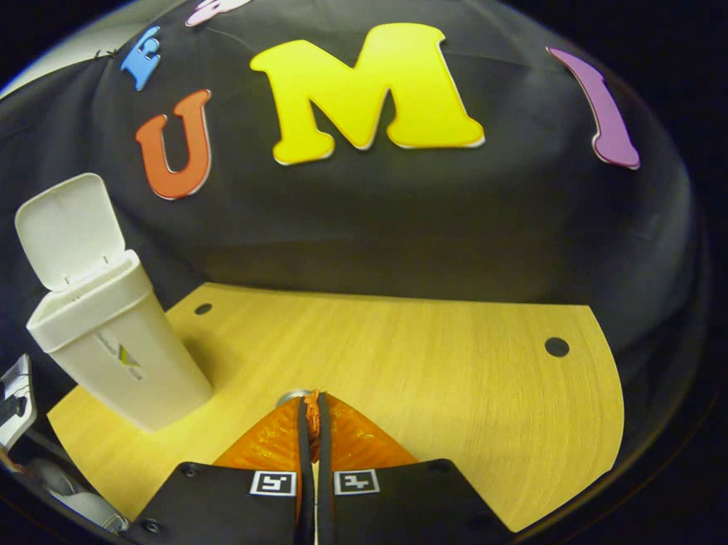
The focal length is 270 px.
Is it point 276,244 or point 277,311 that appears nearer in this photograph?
point 276,244

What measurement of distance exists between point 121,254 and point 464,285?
66.6 centimetres

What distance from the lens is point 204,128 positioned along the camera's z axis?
41.1cm

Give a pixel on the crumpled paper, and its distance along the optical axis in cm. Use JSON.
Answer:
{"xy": [312, 402], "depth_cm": 11.6}

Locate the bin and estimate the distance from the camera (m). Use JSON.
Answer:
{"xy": [113, 346], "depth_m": 0.212}

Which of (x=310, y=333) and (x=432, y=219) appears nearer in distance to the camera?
(x=432, y=219)

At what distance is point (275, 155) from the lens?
415 millimetres

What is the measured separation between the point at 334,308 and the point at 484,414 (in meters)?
0.41

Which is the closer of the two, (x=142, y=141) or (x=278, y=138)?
(x=278, y=138)

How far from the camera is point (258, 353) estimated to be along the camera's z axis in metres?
0.48

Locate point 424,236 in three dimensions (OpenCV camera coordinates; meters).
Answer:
(0.108, -0.072, 0.456)

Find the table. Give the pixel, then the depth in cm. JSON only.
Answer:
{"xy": [445, 370], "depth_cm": 41.0}

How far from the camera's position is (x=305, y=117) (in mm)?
363

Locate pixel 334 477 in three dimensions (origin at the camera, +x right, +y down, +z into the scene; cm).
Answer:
(-0.5, 7.2, 5.8)

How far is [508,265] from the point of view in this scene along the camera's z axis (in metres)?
0.45

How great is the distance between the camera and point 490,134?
1.022ft

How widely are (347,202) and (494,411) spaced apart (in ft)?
1.50

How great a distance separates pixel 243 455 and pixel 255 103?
548mm

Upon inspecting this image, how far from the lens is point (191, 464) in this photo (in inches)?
1.90

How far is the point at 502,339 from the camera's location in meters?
0.46
